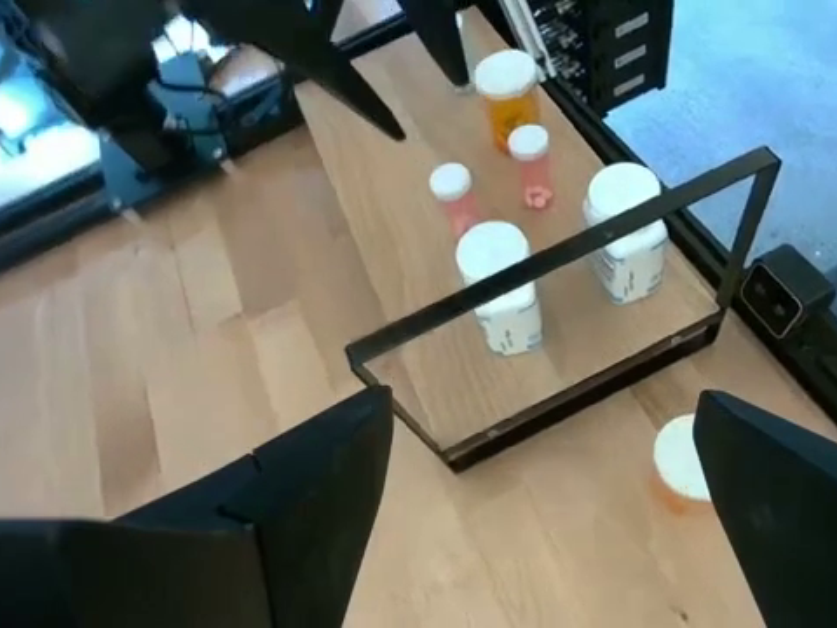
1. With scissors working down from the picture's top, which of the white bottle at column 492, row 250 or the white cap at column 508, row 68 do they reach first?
the white cap
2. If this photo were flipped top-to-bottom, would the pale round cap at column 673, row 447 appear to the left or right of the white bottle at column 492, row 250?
right
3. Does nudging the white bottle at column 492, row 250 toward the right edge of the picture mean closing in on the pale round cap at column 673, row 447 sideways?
yes
